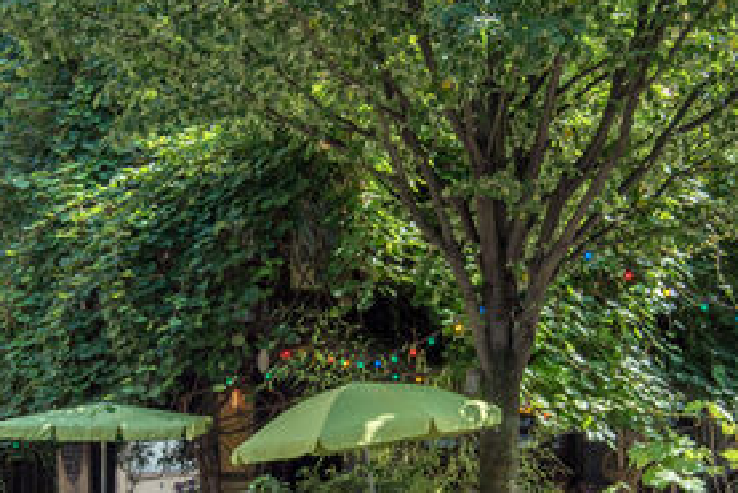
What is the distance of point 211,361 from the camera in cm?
1655

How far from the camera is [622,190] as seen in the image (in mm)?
14131

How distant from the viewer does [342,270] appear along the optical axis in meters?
16.4

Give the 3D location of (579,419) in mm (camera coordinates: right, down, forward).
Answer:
(2323, 1933, 16729)

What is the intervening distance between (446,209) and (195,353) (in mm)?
4780

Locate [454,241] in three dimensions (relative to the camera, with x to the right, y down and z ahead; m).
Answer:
(0.73, -0.04, 13.12)

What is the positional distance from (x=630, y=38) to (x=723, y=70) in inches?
37.4

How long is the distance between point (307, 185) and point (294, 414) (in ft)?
13.0

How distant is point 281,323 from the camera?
17.0m

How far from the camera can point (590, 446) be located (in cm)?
2159

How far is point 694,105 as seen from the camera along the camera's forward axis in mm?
13919

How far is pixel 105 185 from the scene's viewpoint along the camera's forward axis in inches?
736

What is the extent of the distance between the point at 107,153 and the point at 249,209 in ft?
12.2

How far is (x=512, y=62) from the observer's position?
11.7m

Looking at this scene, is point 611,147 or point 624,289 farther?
point 624,289

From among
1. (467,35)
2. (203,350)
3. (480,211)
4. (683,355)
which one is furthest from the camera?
(683,355)

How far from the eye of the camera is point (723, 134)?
44.5 feet

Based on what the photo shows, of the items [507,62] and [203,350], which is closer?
[507,62]

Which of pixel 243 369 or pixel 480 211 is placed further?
pixel 243 369

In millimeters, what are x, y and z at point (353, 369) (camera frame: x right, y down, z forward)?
(-180, 1375, 16638)

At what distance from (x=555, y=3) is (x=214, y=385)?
698 centimetres

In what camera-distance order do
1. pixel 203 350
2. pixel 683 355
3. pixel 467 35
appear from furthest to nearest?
pixel 683 355
pixel 203 350
pixel 467 35

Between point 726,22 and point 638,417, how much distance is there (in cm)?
615
